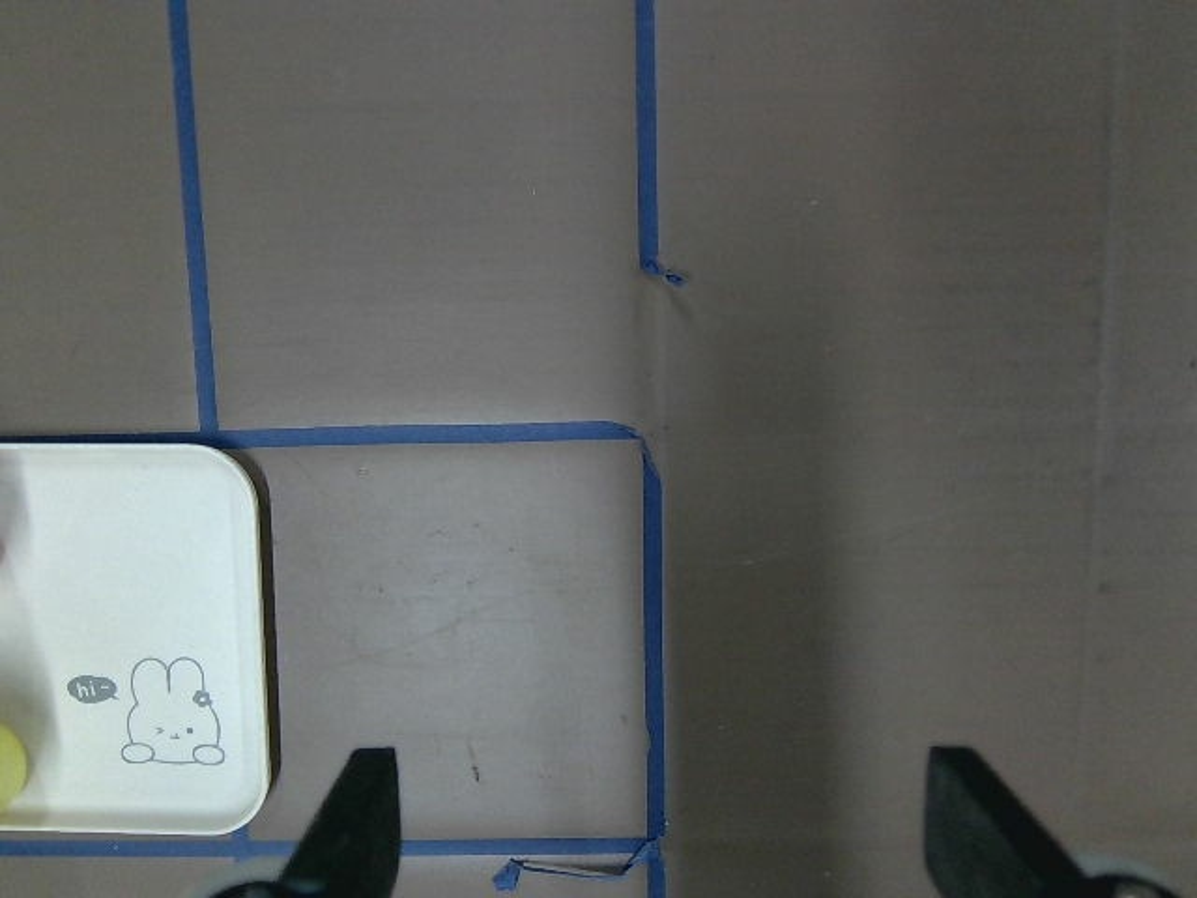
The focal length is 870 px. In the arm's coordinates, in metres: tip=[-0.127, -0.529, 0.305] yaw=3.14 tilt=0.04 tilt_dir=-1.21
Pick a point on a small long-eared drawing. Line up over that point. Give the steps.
Small long-eared drawing: at (173, 719)
Where the gripper would land: (639, 513)
Error right in the image ~ -0.266 m
Error up in the image ~ -0.111 m
Image right, in the arm's axes = (cos(yaw), sin(yaw)) = (cos(3.14), sin(3.14)) = (-1.000, 0.002)
Image up, in the arm's axes = (-sin(yaw), cos(yaw)) = (-0.002, -1.000)
Move = error right * image right + error up * image up = -0.266 * (-1.000, 0.002) + (-0.111) * (-0.002, -1.000) = (0.266, 0.110) m
Target = tip + move = (-0.127, -0.529) + (0.266, 0.110) = (0.139, -0.419) m
Distance to move = sqrt(0.266**2 + 0.110**2) = 0.288 m
Already lined up (within 0.02 m)? 0.288 >= 0.02, so no
